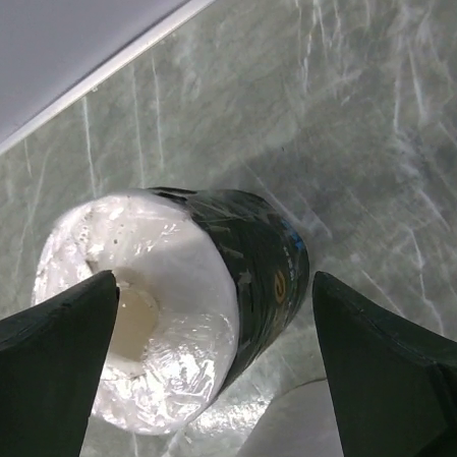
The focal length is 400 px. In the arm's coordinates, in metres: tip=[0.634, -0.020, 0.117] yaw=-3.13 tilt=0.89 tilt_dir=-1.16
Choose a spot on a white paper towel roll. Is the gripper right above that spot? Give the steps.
White paper towel roll: pixel (171, 355)
Where the gripper would land: (213, 281)
Error right in the picture: about -0.011 m
Error up in the picture: about -0.027 m
Picture right, in the arm's axes = (cos(yaw), sin(yaw)) = (cos(-3.13), sin(-3.13)) = (-1.000, -0.012)
Picture up, in the arm's axes = (-sin(yaw), cos(yaw)) = (0.012, -1.000)
Move = error right * picture right + error up * picture up = -0.011 * (-1.000, -0.012) + (-0.027) * (0.012, -1.000) = (0.011, 0.027) m
New position = tip + move = (0.634, -0.020) + (0.011, 0.027) = (0.645, 0.007) m
Length of the move = sqrt(0.011^2 + 0.027^2) = 0.029 m
Lined up (within 0.02 m)? 0.029 >= 0.02, so no
